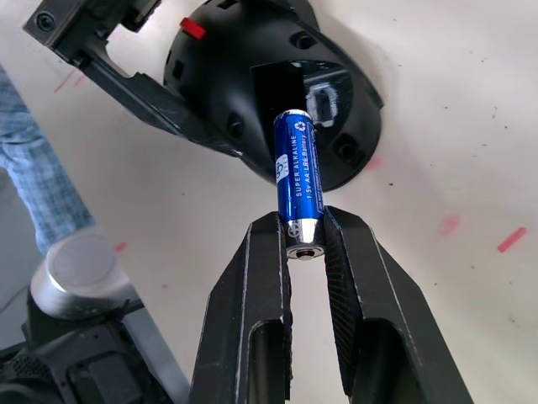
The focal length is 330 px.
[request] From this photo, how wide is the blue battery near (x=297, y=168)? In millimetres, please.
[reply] 14mm.
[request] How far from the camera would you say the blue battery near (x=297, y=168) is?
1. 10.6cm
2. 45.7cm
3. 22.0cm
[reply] 1
